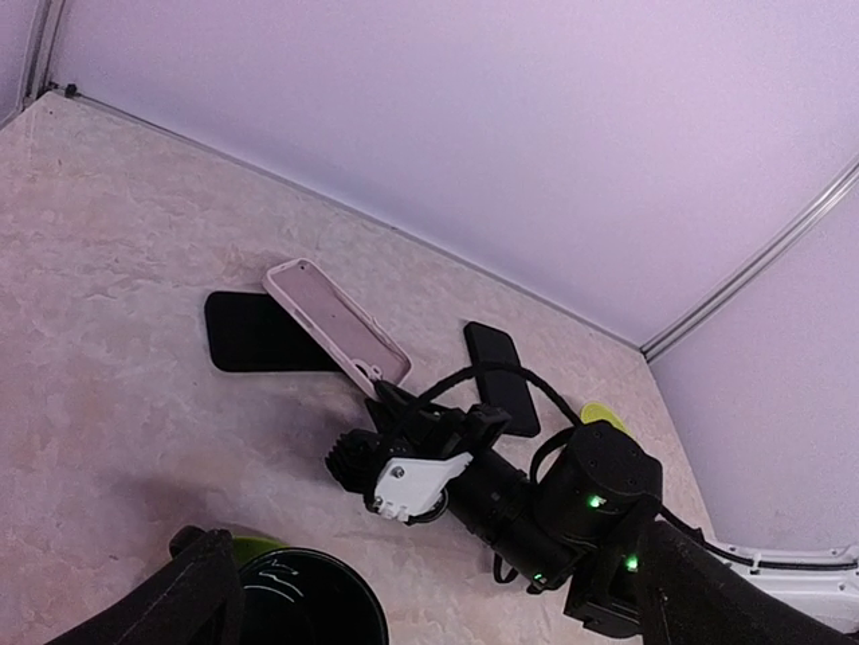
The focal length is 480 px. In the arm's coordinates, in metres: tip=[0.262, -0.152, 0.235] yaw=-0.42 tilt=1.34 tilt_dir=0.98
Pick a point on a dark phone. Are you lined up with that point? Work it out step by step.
Dark phone: pixel (255, 336)
Spot straight below the gripper: (212, 637)
Gap right in the image ≈ -0.024 m (measured in the arm's xy plane; from this camera angle, the point appears right of the landing spot)
Gap up in the image ≈ 0.237 m
Image right, in the arm's axes = (cos(yaw), sin(yaw)) = (cos(-0.42), sin(-0.42)) = (0.913, -0.408)
Image up, in the arm's axes = (-sin(yaw), cos(yaw)) = (0.408, 0.913)
Move = gap right × image right + gap up × image up = -0.024 × (0.913, -0.408) + 0.237 × (0.408, 0.913) = (0.075, 0.226) m
Goal = tip + move = (0.262, -0.152) + (0.075, 0.226) = (0.337, 0.074) m
Length of the move = √(0.075² + 0.226²) = 0.238 m
Lined up (within 0.02 m)? 0.238 ≥ 0.02, so no
